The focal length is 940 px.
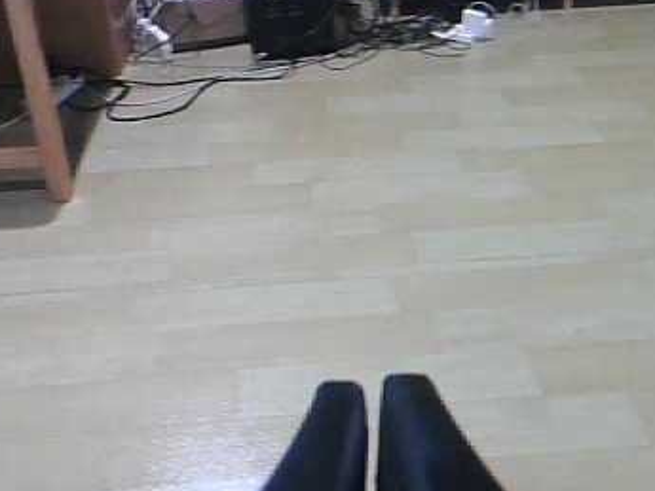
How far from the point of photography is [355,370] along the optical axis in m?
1.566

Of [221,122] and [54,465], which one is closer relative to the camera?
[54,465]

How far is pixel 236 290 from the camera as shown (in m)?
1.792

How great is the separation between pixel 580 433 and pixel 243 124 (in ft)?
4.470

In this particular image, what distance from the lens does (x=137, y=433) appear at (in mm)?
1464

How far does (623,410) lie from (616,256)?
457mm

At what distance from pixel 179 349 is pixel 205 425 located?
0.683 feet

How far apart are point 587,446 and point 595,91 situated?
1.415 m

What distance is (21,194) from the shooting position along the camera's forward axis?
2.178 m

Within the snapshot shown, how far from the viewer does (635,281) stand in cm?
174.7

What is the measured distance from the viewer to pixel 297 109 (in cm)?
254.8

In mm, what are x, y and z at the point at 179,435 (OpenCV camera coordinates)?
(-224, 289, 1455)

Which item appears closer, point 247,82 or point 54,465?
point 54,465

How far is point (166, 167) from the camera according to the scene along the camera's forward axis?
2.264 meters

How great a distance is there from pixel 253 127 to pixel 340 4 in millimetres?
896

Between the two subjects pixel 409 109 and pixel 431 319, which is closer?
pixel 431 319

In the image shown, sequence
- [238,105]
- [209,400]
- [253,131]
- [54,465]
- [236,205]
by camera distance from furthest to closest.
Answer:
[238,105] > [253,131] > [236,205] > [209,400] > [54,465]

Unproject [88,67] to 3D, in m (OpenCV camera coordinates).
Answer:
(-0.700, -0.524, 2.780)

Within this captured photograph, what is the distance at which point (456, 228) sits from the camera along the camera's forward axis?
1.950 metres

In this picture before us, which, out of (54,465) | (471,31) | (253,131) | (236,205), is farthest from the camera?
(471,31)

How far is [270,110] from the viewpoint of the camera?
8.344ft

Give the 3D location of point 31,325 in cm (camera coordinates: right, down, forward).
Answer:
(-53.1, 14.3, 173.2)

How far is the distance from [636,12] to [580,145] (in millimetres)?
1132
